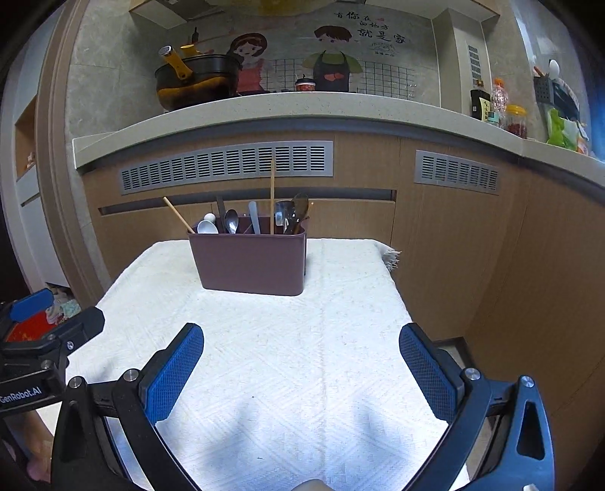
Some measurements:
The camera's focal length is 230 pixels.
How far apart, point to point, are the spot at (302, 240) and the spot at (221, 356)?
[1] 131 millimetres
[2] 90 millimetres
[3] 190 millimetres
[4] 62 millimetres
[3] 190 millimetres
Checking: how far is the spot at (282, 437) from my camera right now?
[1] 355 millimetres
[2] 245 millimetres
[3] 169 millimetres
[3] 169 millimetres
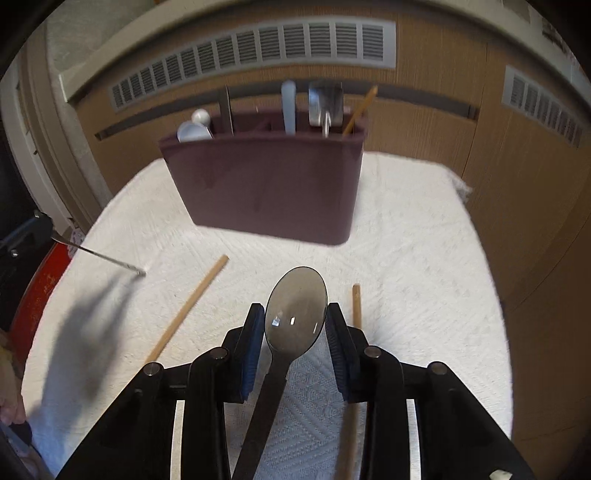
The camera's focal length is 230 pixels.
How far apart, point to point, are the spot at (343, 277) and the spot at (323, 173)?
[1] 57 millimetres
[2] 86 millimetres
[3] 129 millimetres
[2] 86 millimetres
Checking: how far is the spot at (337, 297) from my camera right now?
[1] 95 millimetres
[2] 319 millimetres
[3] 174 millimetres
[3] 174 millimetres
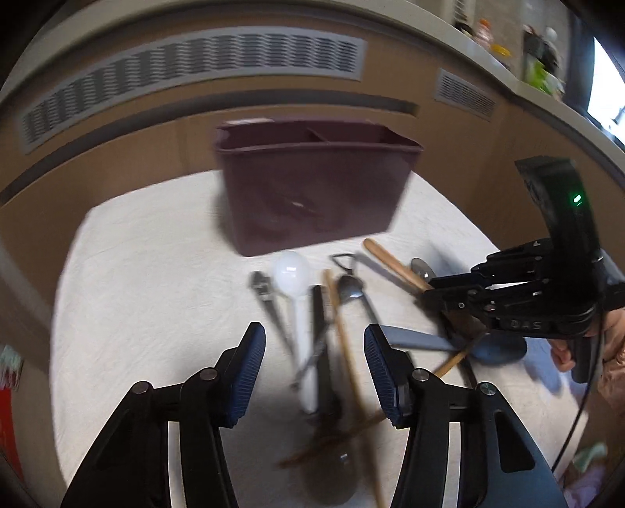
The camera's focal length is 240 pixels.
How far apart, point to point, are the spot at (306, 266) and the spot at (276, 347)?
[1] 82 millimetres
[2] 162 millimetres
[1] 82 millimetres
Checking: how far is the spot at (421, 144) from my camera right now?
[1] 118 millimetres
[2] 479 millimetres
[3] 237 millimetres
[2] 479 millimetres
